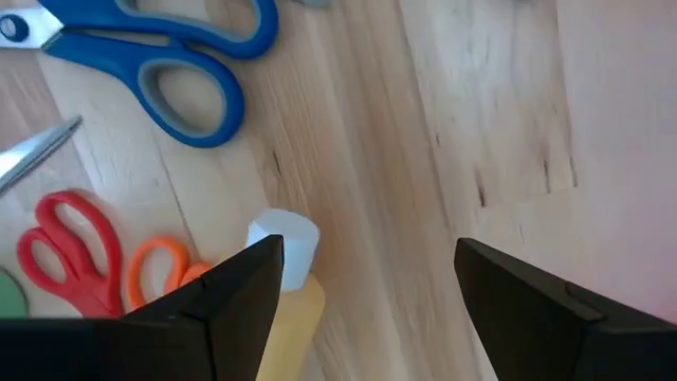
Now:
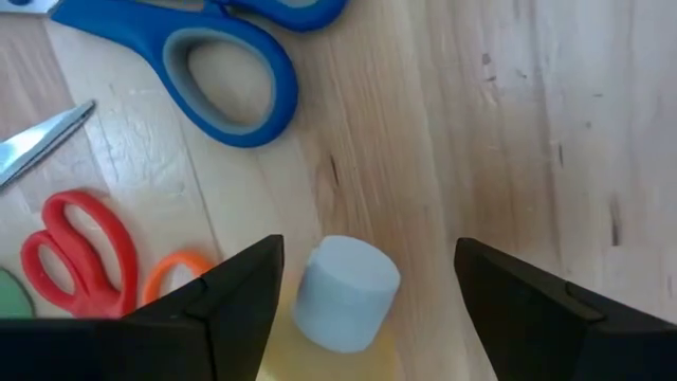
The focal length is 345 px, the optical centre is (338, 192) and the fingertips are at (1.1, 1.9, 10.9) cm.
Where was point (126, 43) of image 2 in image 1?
[107, 71]
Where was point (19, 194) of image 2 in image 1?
[14, 197]
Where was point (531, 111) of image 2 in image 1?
[414, 110]
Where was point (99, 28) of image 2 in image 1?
[85, 59]
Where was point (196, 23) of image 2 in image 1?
[163, 55]
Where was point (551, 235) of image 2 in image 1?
[438, 200]
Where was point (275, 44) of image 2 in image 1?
[224, 69]
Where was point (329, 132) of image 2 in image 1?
[270, 134]
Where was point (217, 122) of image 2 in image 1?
[183, 129]
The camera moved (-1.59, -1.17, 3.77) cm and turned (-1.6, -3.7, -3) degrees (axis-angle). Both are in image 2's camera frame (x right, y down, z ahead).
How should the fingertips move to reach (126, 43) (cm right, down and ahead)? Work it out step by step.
Same point in image 1: (107, 71)
Lens distortion: small
With the camera's turn undone = (107, 71) rotated by (1.6, 3.7, 3) degrees = (142, 54)
Parallax in x = 142 - 126 = 16 px
Pixels from centre = 142 - 338 = -196 px
Depth = (focal length * move right - pixels from centre * move ahead) / parallax = (345 * (-1.59) - (-196) * 3.77) / 16 = (-548.55 - (-738.92)) / 16 = 190.37 / 16 = 11.9 cm
Right of the camera = (x - centre x) * depth / focal length = (126 - 338) * 11.9 / 345 = -7.3 cm
Down from the camera = (y - centre y) * depth / focal length = (43 - 192) * 11.9 / 345 = -5.1 cm
From the fingertips = (right, down, depth) - fingertips = (-7.3, -5.1, 11.9) - (1.1, 1.9, 10.9) = (-8.4, -7.0, 1.0) cm
Is that point where the fingertips would close? no
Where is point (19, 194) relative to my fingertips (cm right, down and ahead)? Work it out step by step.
Same point in image 1: (14, 197)
Lens distortion: small
With the camera's turn undone = (14, 197) rotated by (1.6, 3.7, 3) degrees = (54, 172)
Parallax in x = 54 - 19 = 35 px
Pixels from centre = 54 - 338 = -284 px
Depth = (focal length * move right - pixels from centre * move ahead) / parallax = (345 * (-1.59) - (-284) * 3.77) / 35 = (-548.55 - (-1070.68)) / 35 = 522.13 / 35 = 14.9 cm
Right of the camera = (x - centre x) * depth / focal length = (19 - 338) * 14.9 / 345 = -13.8 cm
Down from the camera = (y - centre y) * depth / focal length = (194 - 192) * 14.9 / 345 = 0.1 cm
From the fingertips = (right, down, depth) - fingertips = (-13.8, 0.1, 14.9) - (1.1, 1.9, 10.9) = (-14.9, -1.8, 4.0) cm
Is that point where the fingertips would close? no
